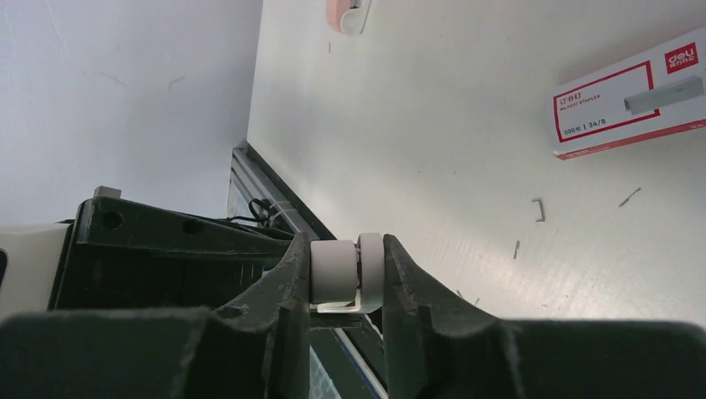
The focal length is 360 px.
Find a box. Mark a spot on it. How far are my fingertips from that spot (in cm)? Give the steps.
Where the fingertips would meet: pixel (351, 241), depth ≈ 14.9 cm
Box: pixel (636, 103), depth ≈ 15.9 cm
Ahead = object depth − fingertip depth = 15.9 − 14.9 = 1.0 cm
Right of the fingertips ≈ 12.8 cm
Down from the fingertips ≈ -6.1 cm
Straight-line distance = √(ahead² + right² + down²) = √(1.0² + 12.8² + (-6.1)²) = 14.2 cm
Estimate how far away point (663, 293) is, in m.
0.166
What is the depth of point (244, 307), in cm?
7.6
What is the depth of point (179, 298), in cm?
17.9
